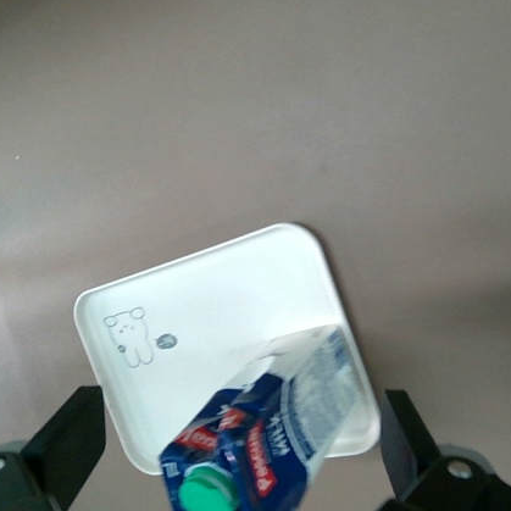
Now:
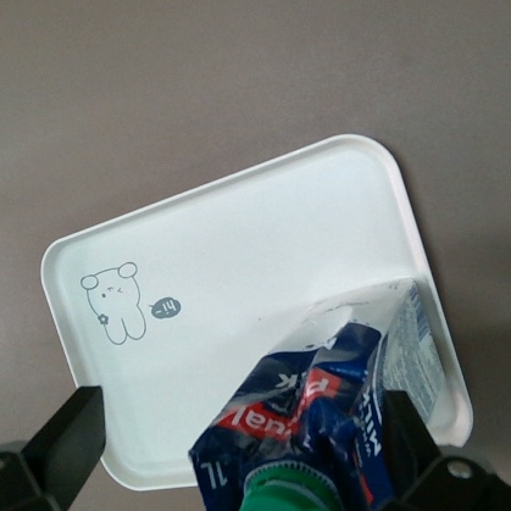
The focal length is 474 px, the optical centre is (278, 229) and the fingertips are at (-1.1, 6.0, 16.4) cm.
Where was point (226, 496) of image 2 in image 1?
[177, 483]
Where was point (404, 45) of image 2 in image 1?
[323, 158]
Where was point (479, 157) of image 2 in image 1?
[377, 240]
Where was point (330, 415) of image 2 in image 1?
[229, 438]
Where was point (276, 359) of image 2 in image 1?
[223, 393]
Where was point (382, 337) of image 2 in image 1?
[286, 380]
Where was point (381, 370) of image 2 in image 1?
[291, 399]
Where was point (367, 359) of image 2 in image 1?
[267, 399]
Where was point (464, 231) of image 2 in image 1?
[370, 291]
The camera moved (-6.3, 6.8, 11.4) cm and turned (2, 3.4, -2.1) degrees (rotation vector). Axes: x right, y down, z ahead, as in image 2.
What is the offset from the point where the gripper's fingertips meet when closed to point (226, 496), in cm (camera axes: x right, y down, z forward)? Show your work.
Match in image 1: (177, 483)
Lens distortion: small
Without the rotation = (177, 483) rotated by (-2, -3.4, 2.1) degrees = (135, 504)
Parallax in x = 135 − 226 = -91 px
Pixels from centre = 135 − 278 = -143 px
Depth = (focal length × move right − pixels from centre × move ahead) / parallax = (474 × (-6.3) − (-143) × 11.4) / (-91) = (-2986.2 − (-1630.2)) / (-91) = -1356 / (-91) = 14.9 cm
Right of the camera = (x − centre x) × depth / focal length = (226 − 278) × 14.9 / 474 = -1.6 cm
Down from the camera = (y − centre y) × depth / focal length = (496 − 229) × 14.9 / 474 = 8.4 cm
From the fingertips = (right, down, depth) − fingertips = (-1.6, 8.4, 14.9) − (-1.1, 6.0, 16.4) = (-0.5, 2.4, -1.5) cm
Between the fingers? no
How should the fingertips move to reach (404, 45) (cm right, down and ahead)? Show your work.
Match in image 1: (323, 158)
Lens distortion: small
Without the rotation = (323, 158) rotated by (-2, -3.4, 2.1) degrees = (297, 176)
Parallax in y = 176 − 45 = 131 px
Pixels from centre = 176 − 229 = -53 px
Depth = (focal length × move down − pixels from centre × move ahead) / parallax = (474 × 6.8 − (-53) × 11.4) / 131 = (3223.2 − (-604.2)) / 131 = 3827.4 / 131 = 29.2 cm
Right of the camera ≈ 7.8 cm
Down from the camera ≈ -11.5 cm
From the fingertips = (right, down, depth) − fingertips = (7.8, -11.5, 29.2) − (-1.1, 6.0, 16.4) = (8.9, -17.5, 12.8) cm
Between the fingers? no
